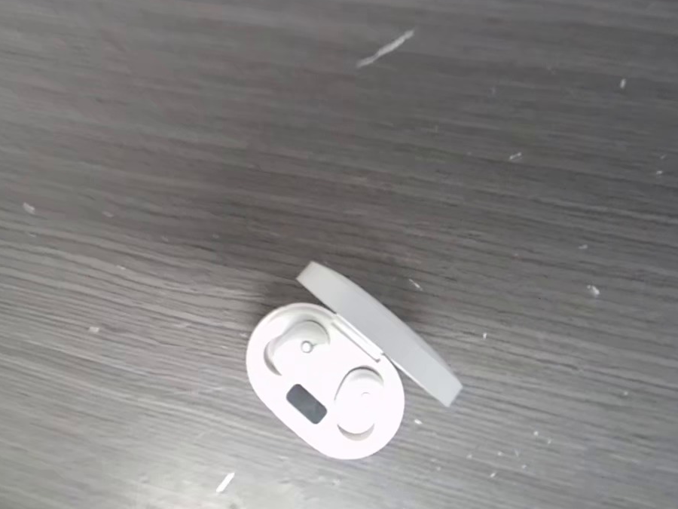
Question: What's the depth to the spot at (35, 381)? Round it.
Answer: ~19 cm

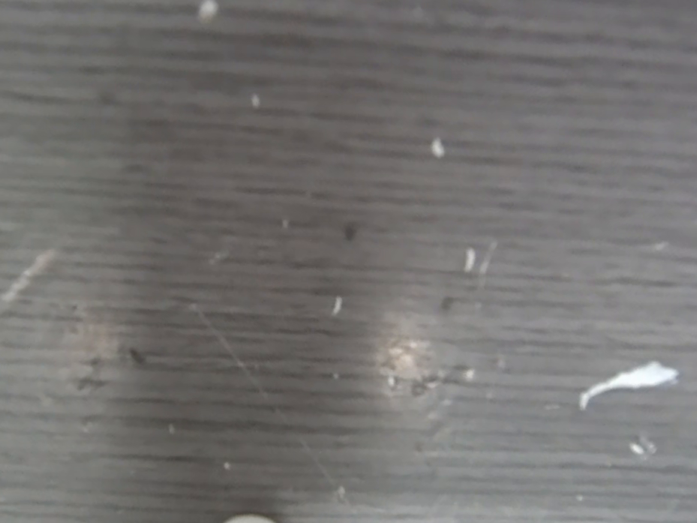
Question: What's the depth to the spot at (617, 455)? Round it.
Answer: ~10 cm

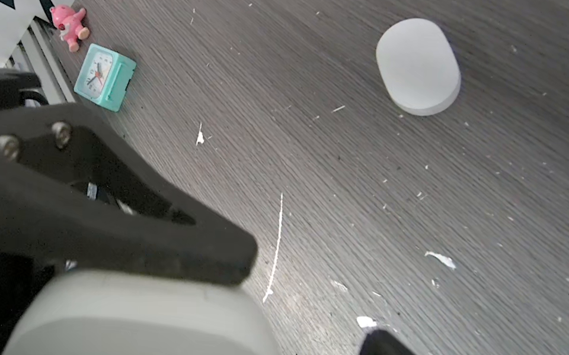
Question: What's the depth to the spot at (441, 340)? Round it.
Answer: ~28 cm

